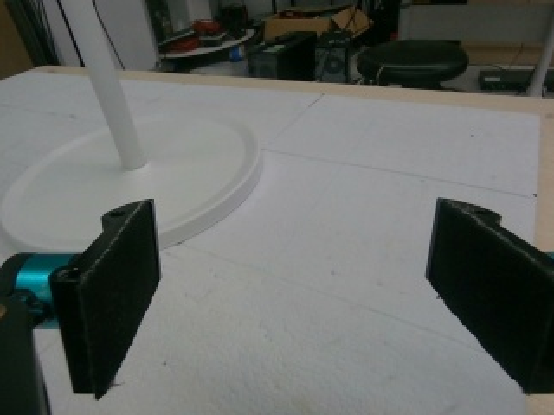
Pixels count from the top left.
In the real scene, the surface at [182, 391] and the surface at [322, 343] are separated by six centimetres, point to point.
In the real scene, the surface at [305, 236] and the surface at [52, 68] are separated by sixty-seven centimetres, point to point.
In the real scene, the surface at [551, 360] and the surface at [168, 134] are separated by thirty-two centimetres, point to point.
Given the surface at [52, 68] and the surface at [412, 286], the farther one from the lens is the surface at [52, 68].
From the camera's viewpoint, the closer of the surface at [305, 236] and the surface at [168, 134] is the surface at [305, 236].
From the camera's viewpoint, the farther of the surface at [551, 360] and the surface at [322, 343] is the surface at [322, 343].
